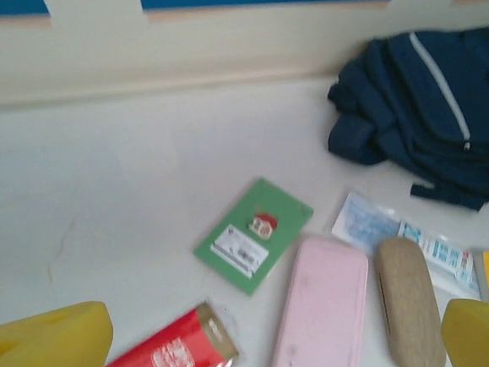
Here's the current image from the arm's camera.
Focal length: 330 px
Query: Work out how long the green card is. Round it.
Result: 14 cm
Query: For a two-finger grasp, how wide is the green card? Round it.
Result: 9 cm
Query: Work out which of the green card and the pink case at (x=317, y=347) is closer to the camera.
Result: the pink case
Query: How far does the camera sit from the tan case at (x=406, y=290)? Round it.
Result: 39 cm
